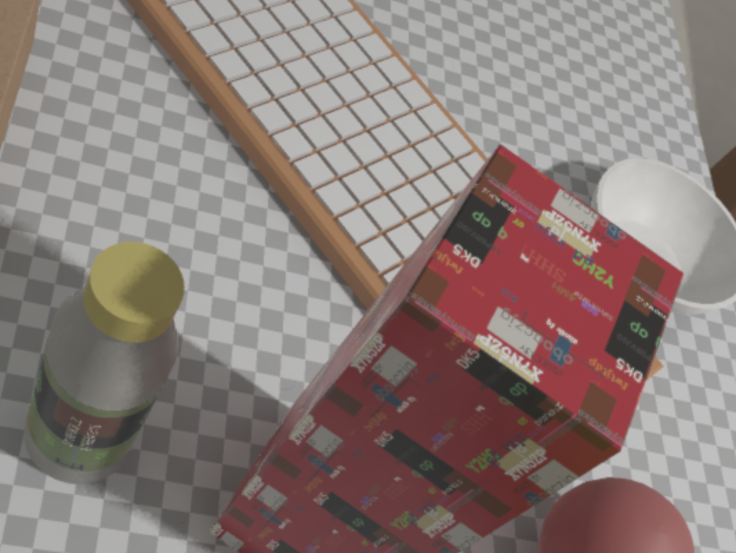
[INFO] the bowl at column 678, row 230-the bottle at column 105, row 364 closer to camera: The bottle
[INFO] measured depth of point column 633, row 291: 0.284 m
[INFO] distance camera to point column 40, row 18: 0.507 m
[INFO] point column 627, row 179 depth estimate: 0.595 m
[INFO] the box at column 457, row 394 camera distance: 0.265 m
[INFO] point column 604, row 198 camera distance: 0.586 m
